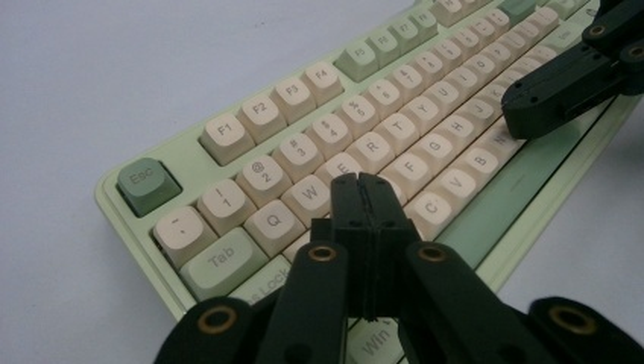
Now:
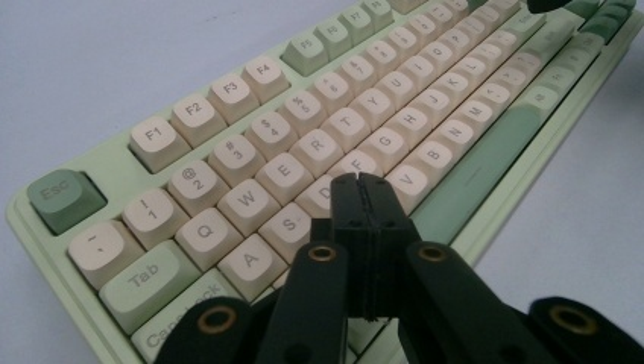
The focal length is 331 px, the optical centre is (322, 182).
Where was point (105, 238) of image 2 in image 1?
[186, 221]
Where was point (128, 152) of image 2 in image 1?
[198, 145]
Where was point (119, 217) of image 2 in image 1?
[194, 204]
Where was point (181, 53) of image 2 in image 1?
[232, 56]
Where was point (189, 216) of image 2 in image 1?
[256, 206]
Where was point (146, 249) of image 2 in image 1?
[219, 234]
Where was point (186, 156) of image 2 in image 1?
[251, 151]
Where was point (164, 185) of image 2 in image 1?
[233, 177]
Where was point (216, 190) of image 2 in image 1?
[282, 183]
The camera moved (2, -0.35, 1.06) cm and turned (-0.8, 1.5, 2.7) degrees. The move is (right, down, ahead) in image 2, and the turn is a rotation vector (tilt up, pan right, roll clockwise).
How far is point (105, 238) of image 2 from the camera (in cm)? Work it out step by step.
In image 1: (186, 221)
Lens distortion: small
Without the rotation = (186, 221) rotated by (0.8, -1.5, -2.7) degrees = (178, 223)
Shift in x = 178 - 105 = 73 px
Pixels from centre = 178 - 322 = -144 px
Depth = (focal length * move right - pixels from centre * move ahead) / shift = (331 * 2 - (-144) * 1.06) / 73 = (662 - (-152.64)) / 73 = 814.64 / 73 = 11.2 cm
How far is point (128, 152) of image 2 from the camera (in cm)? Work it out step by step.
In image 1: (198, 145)
Lens distortion: small
Without the rotation = (198, 145) rotated by (0.8, -1.5, -2.7) degrees = (186, 146)
Shift in x = 186 - 128 = 58 px
Pixels from centre = 186 - 322 = -136 px
Depth = (focal length * move right - pixels from centre * move ahead) / shift = (331 * 2 - (-136) * 1.06) / 58 = (662 - (-144.16)) / 58 = 806.16 / 58 = 13.9 cm
